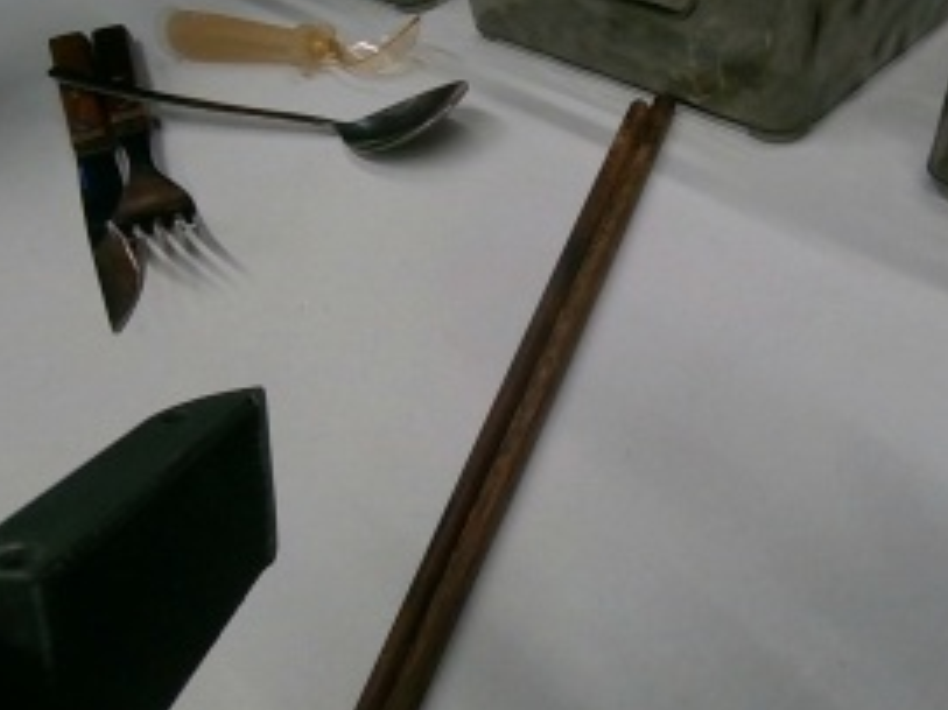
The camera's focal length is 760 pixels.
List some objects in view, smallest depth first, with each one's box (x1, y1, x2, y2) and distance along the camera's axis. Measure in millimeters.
1. knife with wooden handle: [49, 31, 143, 332]; 233 mm
2. metal spoon: [49, 66, 469, 154]; 248 mm
3. fork with dark handle: [91, 24, 196, 234]; 248 mm
4. beige plastic fork: [164, 10, 420, 73]; 315 mm

